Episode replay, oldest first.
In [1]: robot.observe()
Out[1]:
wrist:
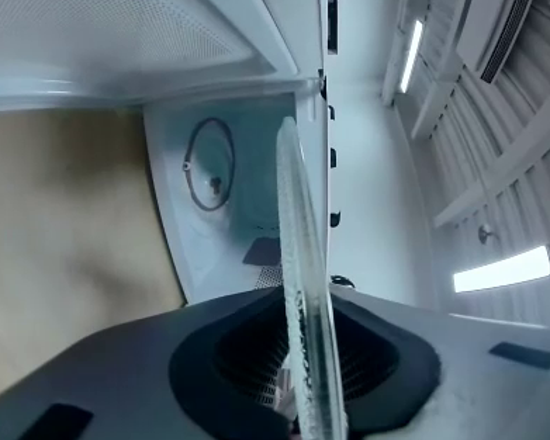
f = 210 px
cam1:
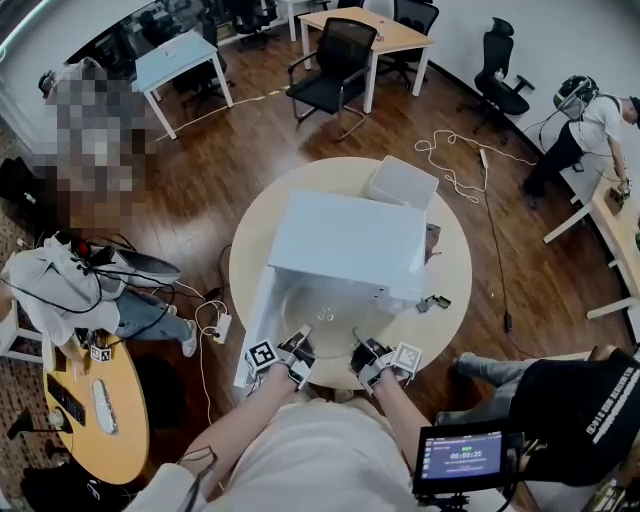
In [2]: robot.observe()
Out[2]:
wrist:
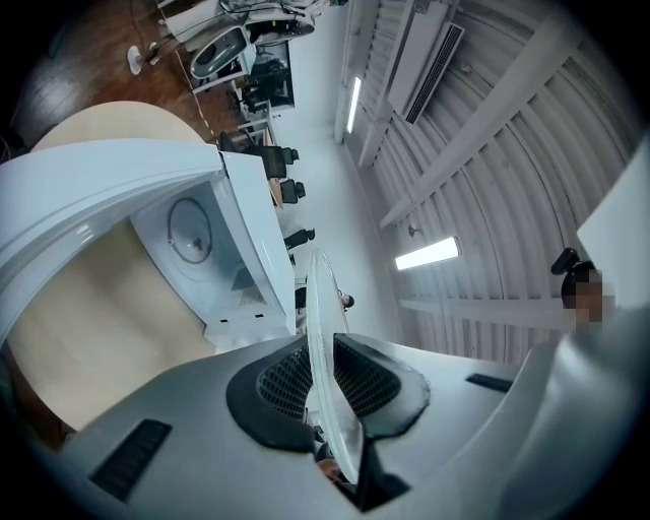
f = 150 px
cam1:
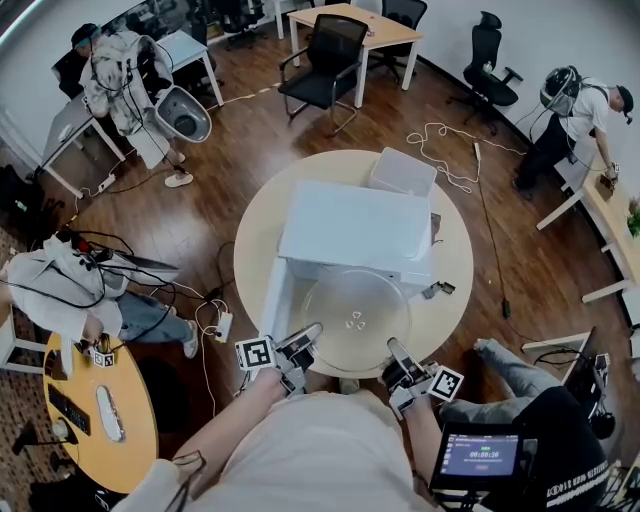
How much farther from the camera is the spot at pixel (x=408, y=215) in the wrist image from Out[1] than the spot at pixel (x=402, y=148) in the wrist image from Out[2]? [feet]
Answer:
2.3 ft.
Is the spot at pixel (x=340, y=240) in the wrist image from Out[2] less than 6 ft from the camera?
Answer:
No.
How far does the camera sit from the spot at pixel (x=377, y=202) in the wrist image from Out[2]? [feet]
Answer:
Approx. 10.9 ft.
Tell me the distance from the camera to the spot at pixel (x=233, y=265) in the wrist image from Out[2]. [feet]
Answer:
Approx. 1.6 ft.
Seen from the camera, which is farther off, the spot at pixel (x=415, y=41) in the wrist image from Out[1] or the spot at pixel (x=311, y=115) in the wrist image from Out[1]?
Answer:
The spot at pixel (x=415, y=41) in the wrist image from Out[1].
